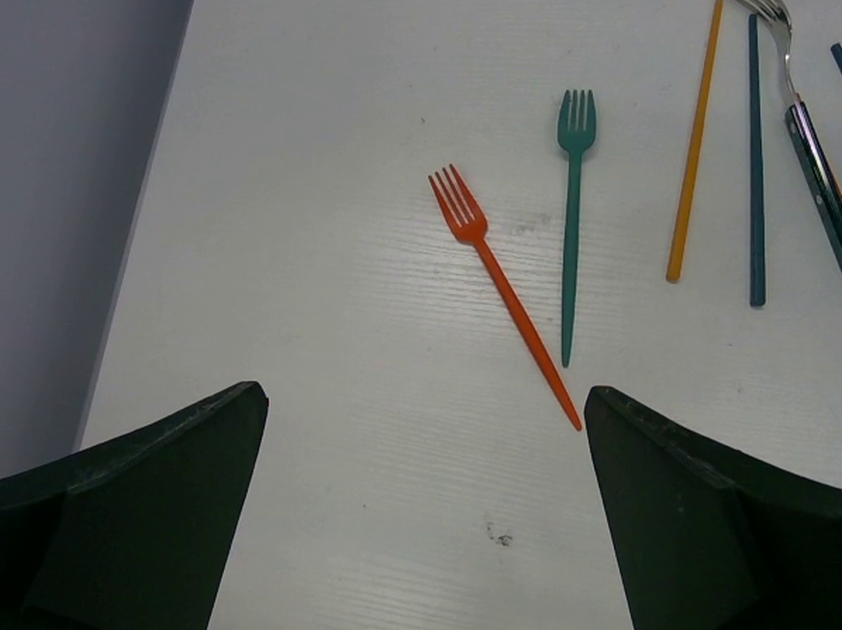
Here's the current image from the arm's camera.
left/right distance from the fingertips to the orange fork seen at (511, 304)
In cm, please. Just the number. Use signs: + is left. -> -4.4
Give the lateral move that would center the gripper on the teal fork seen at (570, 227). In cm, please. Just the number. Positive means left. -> -8.1
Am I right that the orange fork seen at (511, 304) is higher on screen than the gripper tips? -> yes
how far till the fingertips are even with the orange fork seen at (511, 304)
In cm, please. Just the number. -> 14.0
